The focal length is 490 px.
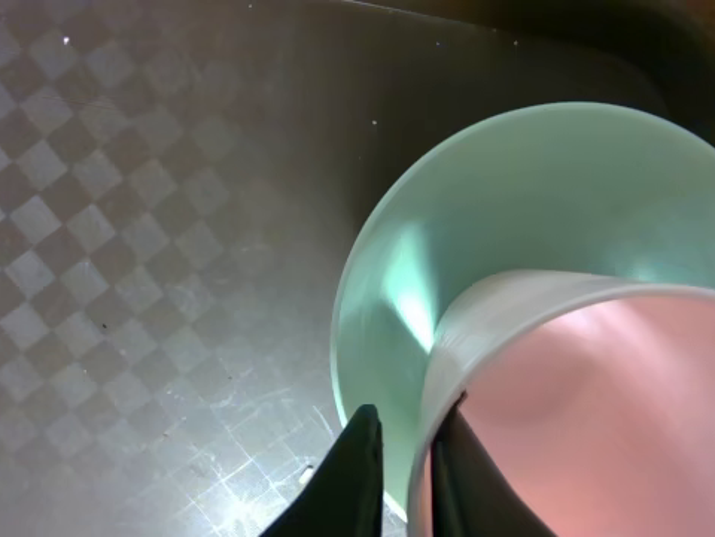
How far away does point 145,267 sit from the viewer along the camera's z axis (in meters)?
0.17

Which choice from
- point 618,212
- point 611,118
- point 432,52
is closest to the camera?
point 611,118

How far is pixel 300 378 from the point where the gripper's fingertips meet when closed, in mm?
79

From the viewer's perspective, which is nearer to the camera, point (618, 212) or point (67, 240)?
point (618, 212)

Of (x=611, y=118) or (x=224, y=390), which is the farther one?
(x=224, y=390)

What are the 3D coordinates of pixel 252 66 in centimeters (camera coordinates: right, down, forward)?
(-3.4, -6.6, 16.1)

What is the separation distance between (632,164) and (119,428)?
0.598 feet

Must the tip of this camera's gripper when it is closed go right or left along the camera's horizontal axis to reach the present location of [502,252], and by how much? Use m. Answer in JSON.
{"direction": "right", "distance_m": 0.041}

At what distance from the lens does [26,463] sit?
173 mm

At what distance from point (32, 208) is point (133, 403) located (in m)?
0.07

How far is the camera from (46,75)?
163 millimetres

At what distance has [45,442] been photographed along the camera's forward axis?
0.17 metres

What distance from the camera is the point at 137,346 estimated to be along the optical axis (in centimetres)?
16.9

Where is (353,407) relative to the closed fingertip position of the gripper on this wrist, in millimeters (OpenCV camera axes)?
(-8, 1, 29)

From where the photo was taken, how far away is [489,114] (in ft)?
0.52

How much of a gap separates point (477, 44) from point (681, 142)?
0.244 ft

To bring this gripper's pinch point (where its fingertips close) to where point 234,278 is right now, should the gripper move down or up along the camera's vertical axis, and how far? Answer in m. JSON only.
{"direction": "up", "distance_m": 0.031}

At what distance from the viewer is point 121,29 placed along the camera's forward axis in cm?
16.1

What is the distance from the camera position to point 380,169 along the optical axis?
0.531ft

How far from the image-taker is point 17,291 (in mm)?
169

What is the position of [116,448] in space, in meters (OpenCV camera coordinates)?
(-0.082, 0.062, 0.172)

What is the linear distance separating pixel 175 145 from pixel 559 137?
0.394ft

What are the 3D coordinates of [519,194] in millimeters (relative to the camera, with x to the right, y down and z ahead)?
(50, -23, 146)

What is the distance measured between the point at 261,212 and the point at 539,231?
0.09 meters

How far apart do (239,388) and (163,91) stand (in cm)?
10.2

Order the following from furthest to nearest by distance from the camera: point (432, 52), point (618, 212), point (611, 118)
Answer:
point (432, 52) → point (618, 212) → point (611, 118)
